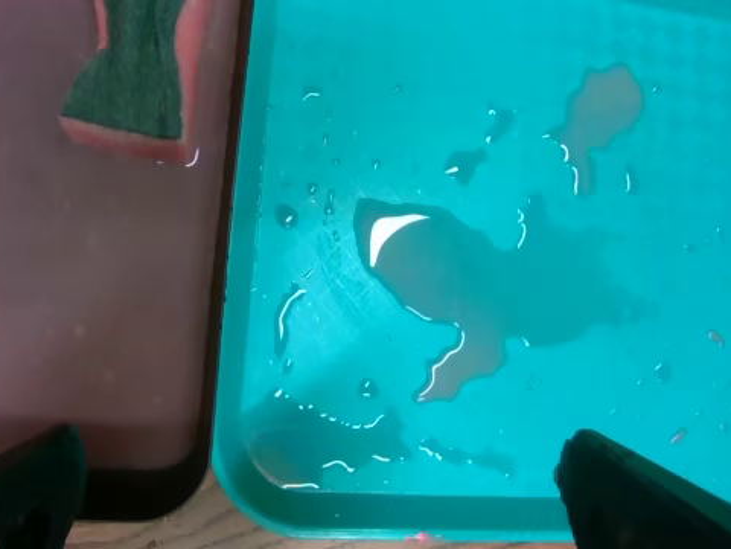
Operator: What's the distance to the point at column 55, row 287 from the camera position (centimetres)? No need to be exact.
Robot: 21 centimetres.
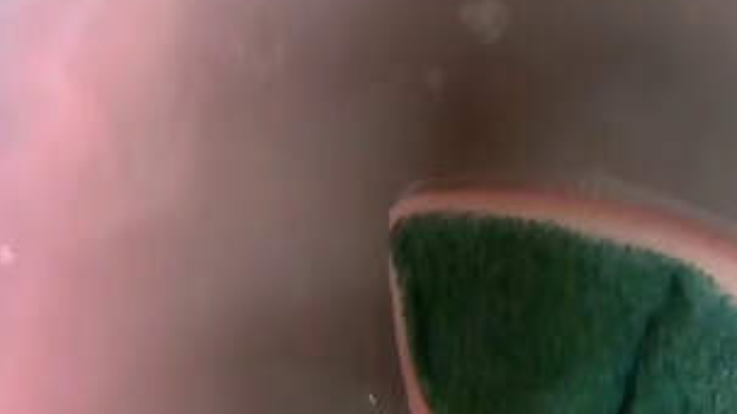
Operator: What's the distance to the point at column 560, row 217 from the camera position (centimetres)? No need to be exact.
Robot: 9 centimetres.
